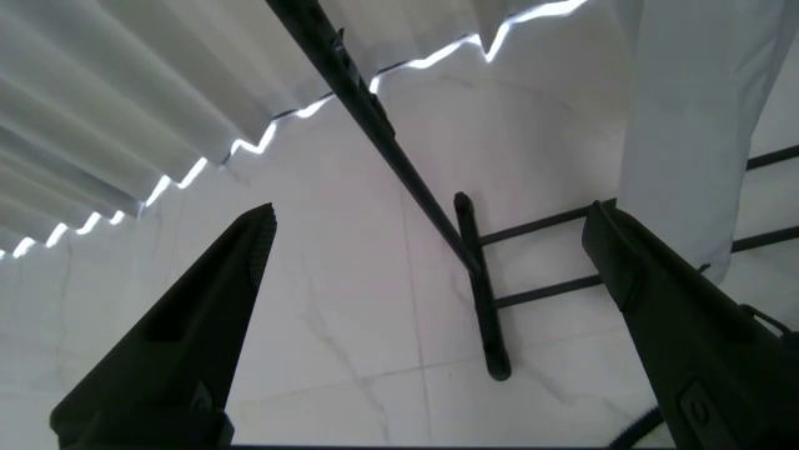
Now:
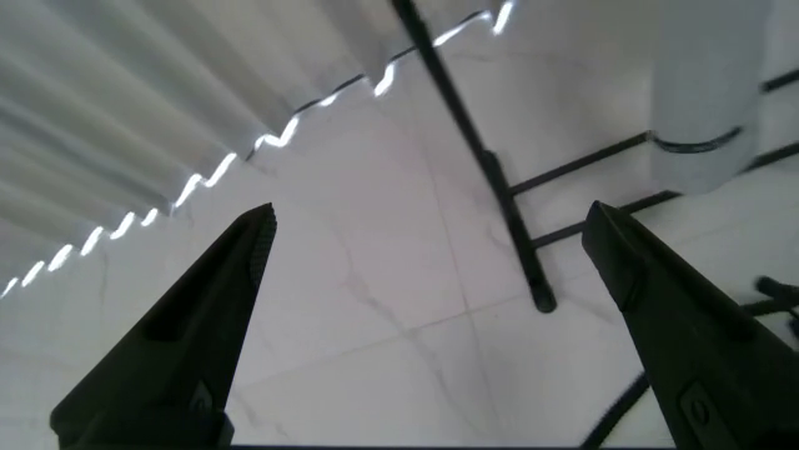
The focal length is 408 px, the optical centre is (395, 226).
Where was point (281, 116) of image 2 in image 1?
[259, 122]
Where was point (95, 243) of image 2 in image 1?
[60, 237]
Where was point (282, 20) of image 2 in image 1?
[261, 27]
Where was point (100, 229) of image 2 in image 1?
[64, 225]
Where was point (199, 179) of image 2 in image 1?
[170, 180]
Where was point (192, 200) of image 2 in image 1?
[163, 200]
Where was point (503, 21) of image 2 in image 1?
[496, 48]
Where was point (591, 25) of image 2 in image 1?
[584, 64]
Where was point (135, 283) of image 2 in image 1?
[98, 283]
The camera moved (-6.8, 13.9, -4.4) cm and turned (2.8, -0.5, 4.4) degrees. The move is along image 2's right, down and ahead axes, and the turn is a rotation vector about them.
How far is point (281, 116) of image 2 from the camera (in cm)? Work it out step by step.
Match in image 1: (259, 122)
Lens distortion: small
With the camera's turn undone = (259, 122) rotated by (-2.8, 0.5, -4.4) degrees = (258, 154)
Disparity in y = 154 − 116 = 38 px
Pixels from centre = 154 − 226 = -72 px
Depth = (focal length × move down − pixels from centre × move ahead) / disparity = (408 × 13.9 − (-72) × (-4.4)) / 38 = (5671.2 − 316.8) / 38 = 5354.4 / 38 = 140.9 cm
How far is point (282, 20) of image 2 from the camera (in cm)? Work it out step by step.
Match in image 1: (261, 27)
Lens distortion: small
With the camera's turn undone = (261, 27) rotated by (-2.8, 0.5, -4.4) degrees = (254, 62)
Disparity in y = 62 − 20 = 42 px
Pixels from centre = 62 − 226 = -164 px
Depth = (focal length × move down − pixels from centre × move ahead) / disparity = (408 × 13.9 − (-164) × (-4.4)) / 42 = (5671.2 − 721.6) / 42 = 4949.6 / 42 = 117.8 cm
